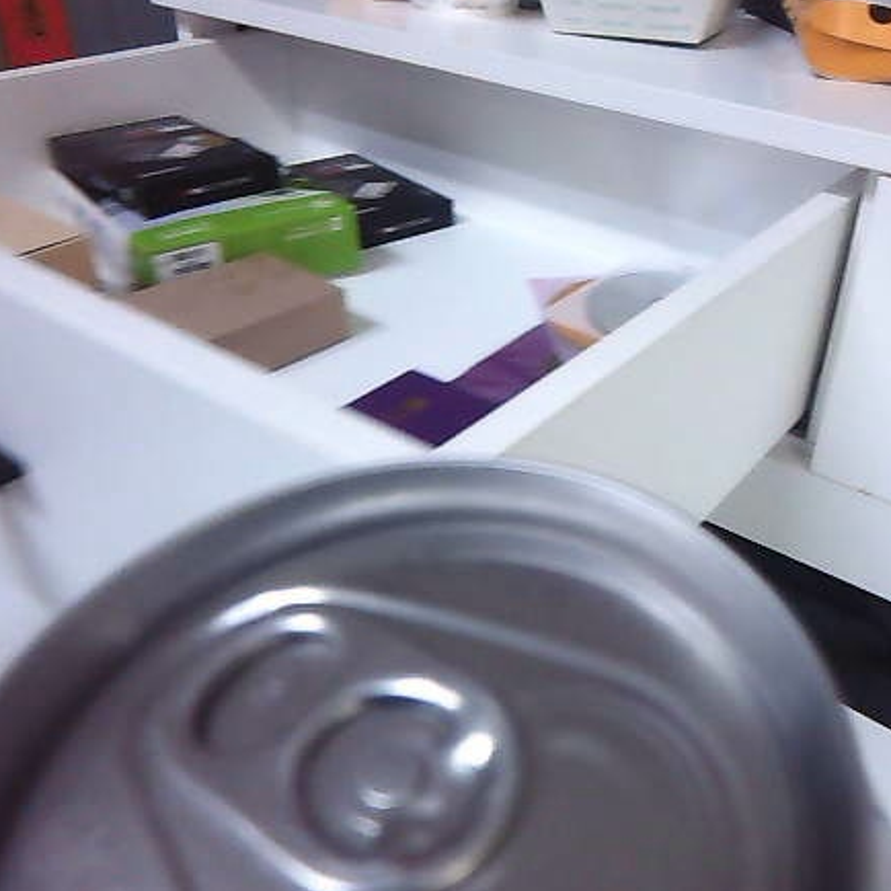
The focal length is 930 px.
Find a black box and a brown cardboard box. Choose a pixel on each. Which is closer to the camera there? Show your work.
Black box: at (167, 165), depth ≈ 61.4 cm
Brown cardboard box: at (263, 308), depth ≈ 54.2 cm
Compare the depths: 54.2 < 61.4
Closer to the camera: brown cardboard box
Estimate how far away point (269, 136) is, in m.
0.801
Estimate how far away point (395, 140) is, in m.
0.722
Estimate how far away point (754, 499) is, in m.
0.625
